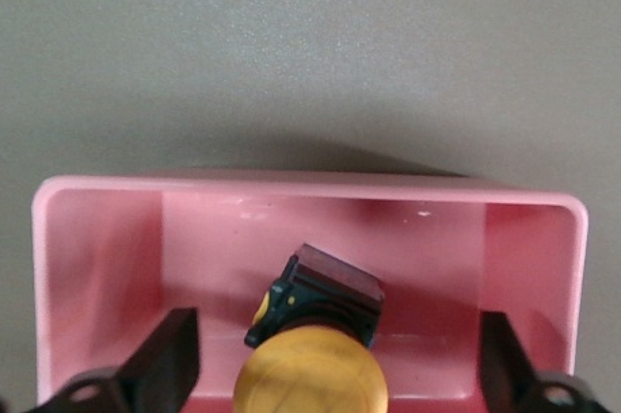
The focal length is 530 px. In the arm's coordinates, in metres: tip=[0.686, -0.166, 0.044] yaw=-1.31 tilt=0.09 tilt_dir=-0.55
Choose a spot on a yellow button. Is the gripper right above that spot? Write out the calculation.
Yellow button: pixel (311, 392)
Going straight down, the gripper lands at: (344, 328)
Offset right in the picture ≈ -0.009 m
Offset up in the picture ≈ -0.002 m
Picture right, in the arm's axes = (cos(yaw), sin(yaw)) = (cos(-1.31), sin(-1.31)) = (0.258, -0.966)
Picture up, in the arm's axes = (-sin(yaw), cos(yaw)) = (0.966, 0.258)
Move = offset right × picture right + offset up × picture up = -0.009 × (0.258, -0.966) + (-0.002) × (0.966, 0.258) = (-0.004, 0.008) m
Goal = tip + move = (0.686, -0.166) + (-0.004, 0.008) = (0.682, -0.158) m
Length of the move = √((-0.004)² + 0.008²) = 0.009 m
Lined up (within 0.02 m)? 0.009 < 0.02, so yes
